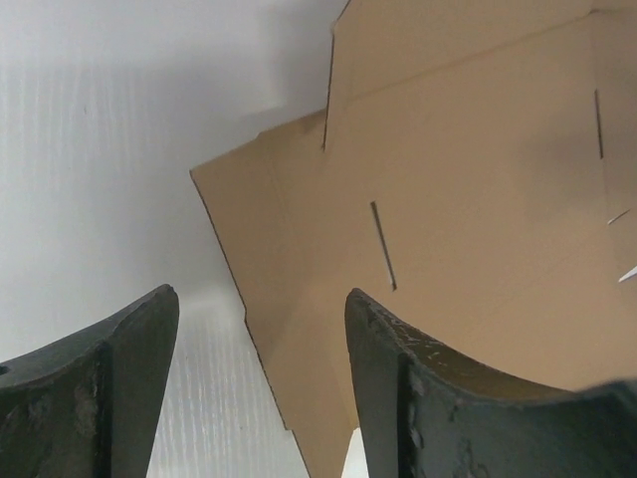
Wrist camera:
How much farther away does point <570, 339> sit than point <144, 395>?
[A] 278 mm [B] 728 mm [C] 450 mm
A
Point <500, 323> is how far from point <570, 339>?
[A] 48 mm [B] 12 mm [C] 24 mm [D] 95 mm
D
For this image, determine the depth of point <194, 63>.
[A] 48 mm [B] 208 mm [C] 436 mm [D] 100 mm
B
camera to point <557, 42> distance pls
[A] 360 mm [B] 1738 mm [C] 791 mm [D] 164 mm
A
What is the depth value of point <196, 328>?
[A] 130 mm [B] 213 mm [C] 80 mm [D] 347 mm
B
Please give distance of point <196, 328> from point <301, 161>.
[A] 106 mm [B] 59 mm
A
